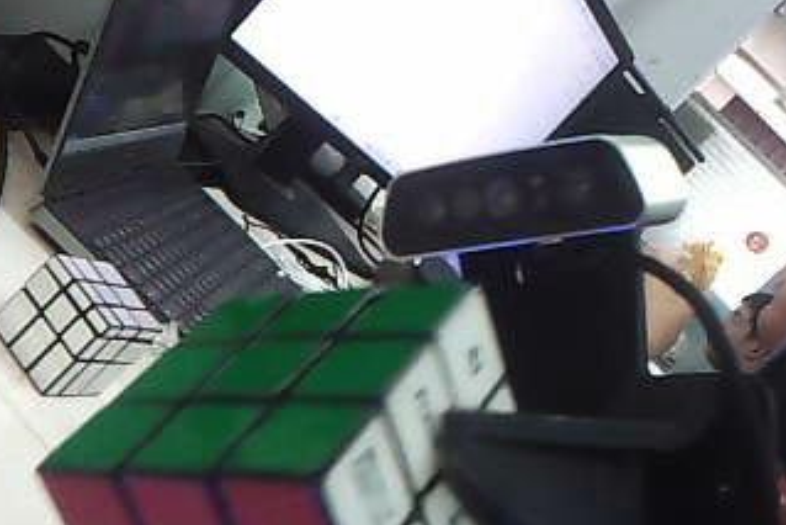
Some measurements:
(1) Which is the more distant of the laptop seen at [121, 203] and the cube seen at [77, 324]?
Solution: the laptop
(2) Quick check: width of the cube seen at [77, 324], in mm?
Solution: 75 mm
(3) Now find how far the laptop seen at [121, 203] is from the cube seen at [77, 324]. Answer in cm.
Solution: 29.0 cm
